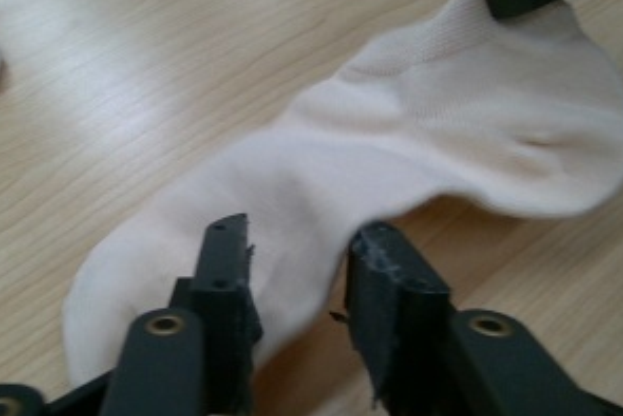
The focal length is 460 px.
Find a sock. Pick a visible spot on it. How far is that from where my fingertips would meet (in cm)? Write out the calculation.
Where the fingertips would meet: at (292, 277), depth ~ 11.4 cm
Sock: at (476, 108), depth ~ 14.5 cm
Forward = object depth - fingertip depth = 14.5 - 11.4 = 3.1 cm
Right of the fingertips ~ 6.1 cm
Down from the fingertips ~ -5.1 cm
Total distance = sqrt(forward**2 + right**2 + down**2) = sqrt(3.1**2 + 6.1**2 + (-5.1)**2) = 8.5 cm
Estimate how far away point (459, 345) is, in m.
0.07
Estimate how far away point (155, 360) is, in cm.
6.5
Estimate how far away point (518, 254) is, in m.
0.14
